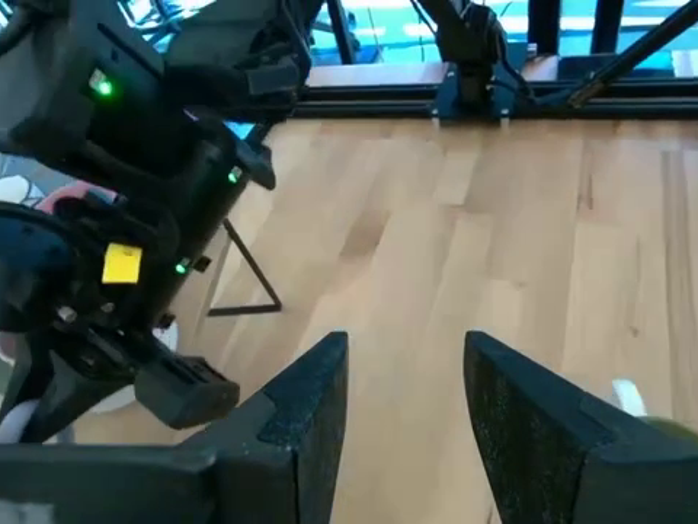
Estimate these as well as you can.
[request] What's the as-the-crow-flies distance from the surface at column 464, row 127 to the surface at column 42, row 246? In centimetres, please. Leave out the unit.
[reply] 64.9
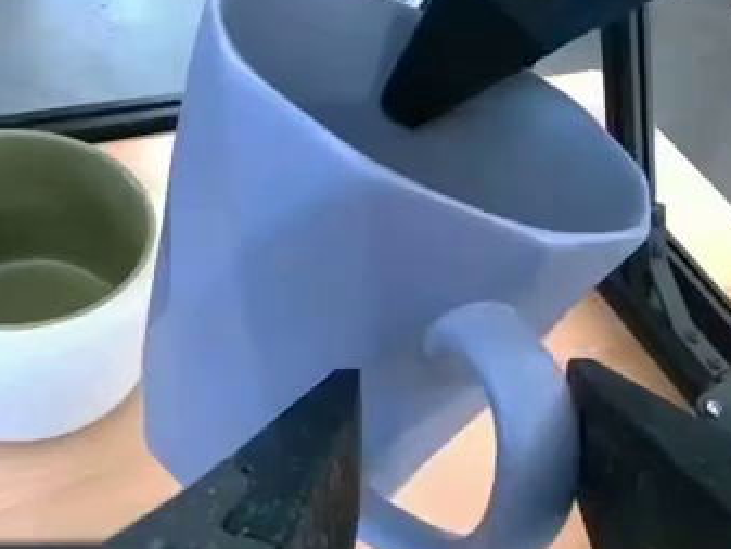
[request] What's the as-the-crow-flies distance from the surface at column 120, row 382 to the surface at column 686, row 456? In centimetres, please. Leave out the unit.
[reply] 24.6
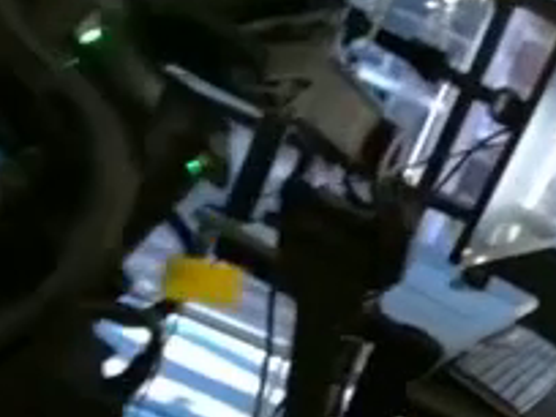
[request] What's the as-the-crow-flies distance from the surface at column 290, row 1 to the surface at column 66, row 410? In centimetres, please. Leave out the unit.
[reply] 18.4
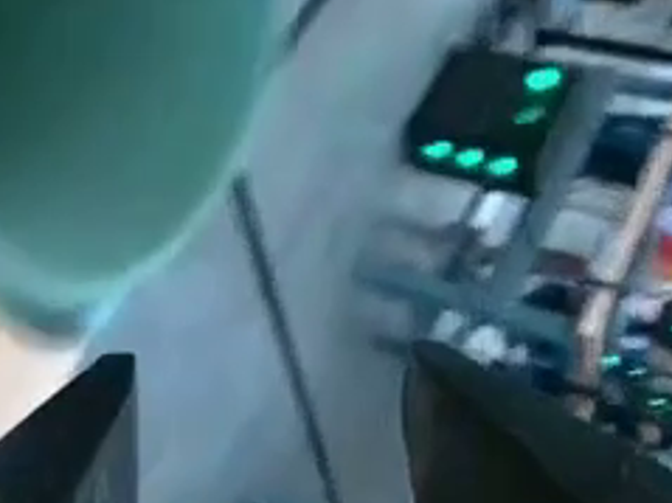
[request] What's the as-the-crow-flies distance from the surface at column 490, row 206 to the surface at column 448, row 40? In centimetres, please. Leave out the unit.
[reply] 63.1
